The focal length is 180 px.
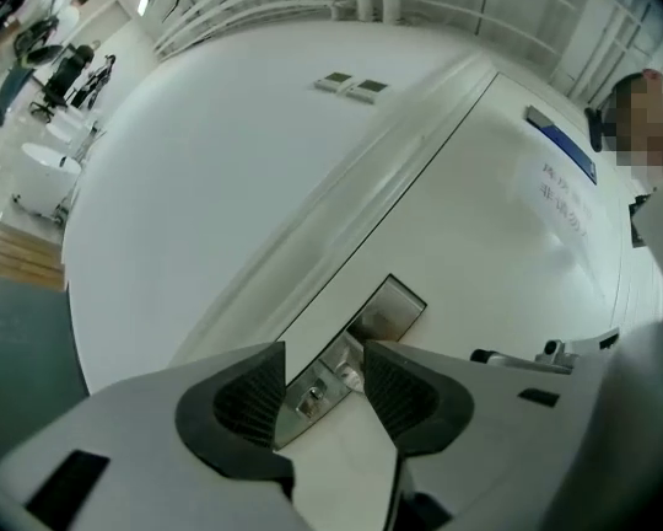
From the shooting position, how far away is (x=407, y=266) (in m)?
0.26

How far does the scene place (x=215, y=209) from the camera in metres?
0.33

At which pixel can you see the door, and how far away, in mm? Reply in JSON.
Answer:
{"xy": [462, 236], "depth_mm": 256}

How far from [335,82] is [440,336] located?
0.61 metres

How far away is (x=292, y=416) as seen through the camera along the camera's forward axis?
0.24 metres

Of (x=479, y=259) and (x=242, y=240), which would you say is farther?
(x=242, y=240)

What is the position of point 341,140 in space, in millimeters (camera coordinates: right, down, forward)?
(22, -243, 318)

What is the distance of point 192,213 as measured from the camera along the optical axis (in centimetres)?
34.6

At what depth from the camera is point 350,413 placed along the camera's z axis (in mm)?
232

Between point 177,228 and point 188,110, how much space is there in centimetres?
63.4

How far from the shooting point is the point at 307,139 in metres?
0.33

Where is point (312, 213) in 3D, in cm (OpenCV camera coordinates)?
(-2.9, -7.9, 27.1)

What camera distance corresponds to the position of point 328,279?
10.76 inches

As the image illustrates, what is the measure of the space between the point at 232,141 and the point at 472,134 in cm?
56.1

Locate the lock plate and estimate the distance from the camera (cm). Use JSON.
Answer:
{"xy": [392, 309], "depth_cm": 24.7}

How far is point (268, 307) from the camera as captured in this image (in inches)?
10.53

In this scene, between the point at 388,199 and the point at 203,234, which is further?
the point at 203,234

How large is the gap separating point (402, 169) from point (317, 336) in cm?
30.2
